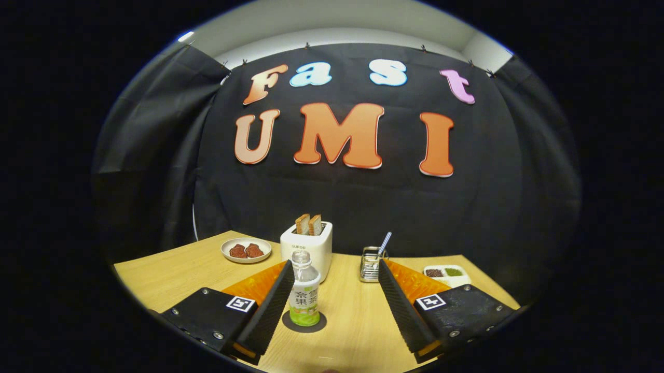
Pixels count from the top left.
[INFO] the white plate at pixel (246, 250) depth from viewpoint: 53 cm
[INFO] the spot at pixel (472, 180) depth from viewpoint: 52 cm
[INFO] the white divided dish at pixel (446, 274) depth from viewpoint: 39 cm
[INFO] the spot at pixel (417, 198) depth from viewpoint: 57 cm
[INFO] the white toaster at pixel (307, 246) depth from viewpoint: 39 cm
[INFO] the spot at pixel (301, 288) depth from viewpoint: 19 cm
